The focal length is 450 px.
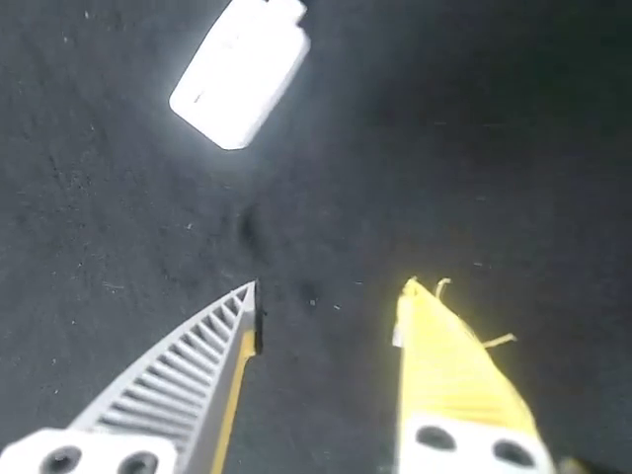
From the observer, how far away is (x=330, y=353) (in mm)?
204

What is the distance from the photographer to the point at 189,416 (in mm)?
81

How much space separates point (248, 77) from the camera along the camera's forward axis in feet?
0.490

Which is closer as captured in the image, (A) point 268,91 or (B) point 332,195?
(A) point 268,91

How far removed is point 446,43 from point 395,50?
0.059 ft

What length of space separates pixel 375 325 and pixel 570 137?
0.105 m

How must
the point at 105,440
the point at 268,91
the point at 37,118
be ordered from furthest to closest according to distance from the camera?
the point at 37,118
the point at 268,91
the point at 105,440

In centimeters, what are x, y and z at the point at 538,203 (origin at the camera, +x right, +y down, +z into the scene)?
(8.8, -0.9, 17.0)

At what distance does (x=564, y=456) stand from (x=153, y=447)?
20.1cm

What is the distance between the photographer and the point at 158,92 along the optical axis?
7.21 inches

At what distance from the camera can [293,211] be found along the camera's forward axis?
0.188 metres

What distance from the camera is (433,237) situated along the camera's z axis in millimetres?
181

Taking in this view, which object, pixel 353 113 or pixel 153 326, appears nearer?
pixel 353 113

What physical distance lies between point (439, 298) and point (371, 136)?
0.073 meters

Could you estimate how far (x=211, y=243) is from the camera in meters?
0.198

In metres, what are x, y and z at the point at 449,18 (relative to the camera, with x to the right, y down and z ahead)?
(0.051, -0.074, 0.158)

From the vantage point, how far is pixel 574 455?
198mm

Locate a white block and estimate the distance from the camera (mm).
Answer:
[239,72], 149 mm
